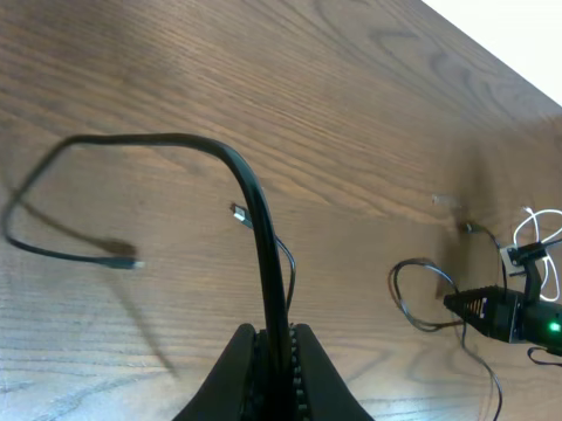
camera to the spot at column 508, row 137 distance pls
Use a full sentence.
In camera coordinates, the spot at column 508, row 137 has a depth of 73.5 cm.
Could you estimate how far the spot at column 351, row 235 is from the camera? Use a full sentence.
From the viewpoint of this photo, the spot at column 351, row 235 is 47.9 cm away.
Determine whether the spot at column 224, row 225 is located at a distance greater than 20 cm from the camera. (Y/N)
Y
